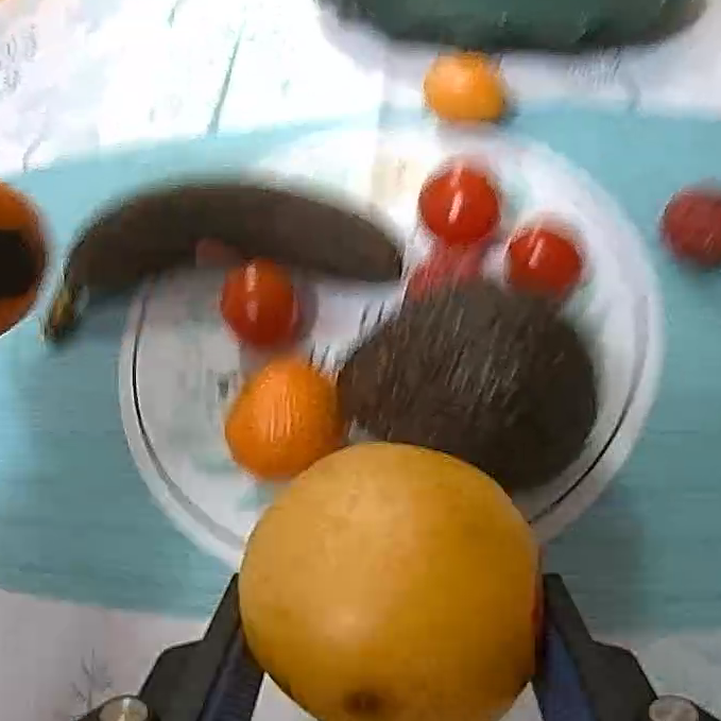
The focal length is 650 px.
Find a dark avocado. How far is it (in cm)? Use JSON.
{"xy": [473, 372], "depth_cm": 15.9}
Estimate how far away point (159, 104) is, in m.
0.313
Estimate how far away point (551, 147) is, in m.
0.256
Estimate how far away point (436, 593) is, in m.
0.096
